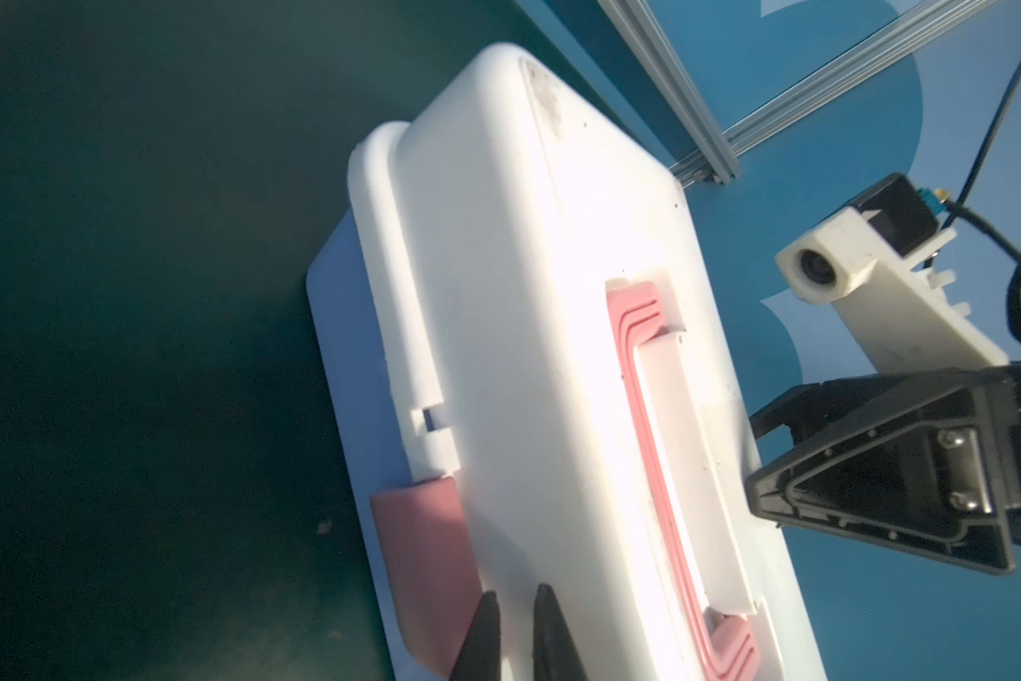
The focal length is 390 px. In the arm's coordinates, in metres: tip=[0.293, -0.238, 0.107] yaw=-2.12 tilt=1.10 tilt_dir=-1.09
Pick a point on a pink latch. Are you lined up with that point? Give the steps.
Pink latch: pixel (427, 562)
Where the gripper would land if lowered straight down: (510, 592)
Error right in the picture ≈ -0.012 m
Error up in the picture ≈ 0.007 m
Picture right, in the arm's axes = (cos(yaw), sin(yaw)) = (cos(-2.12), sin(-2.12)) = (-0.522, -0.853)
Picture up, in the arm's axes = (-sin(yaw), cos(yaw)) = (0.853, -0.522)
Move = error right × picture right + error up × picture up = -0.012 × (-0.522, -0.853) + 0.007 × (0.853, -0.522) = (0.012, 0.007) m
Target = tip + move = (0.293, -0.238) + (0.012, 0.007) = (0.305, -0.231) m
Distance to move = √(0.012² + 0.007²) = 0.014 m
Lined up (within 0.02 m)? 0.014 < 0.02, so yes
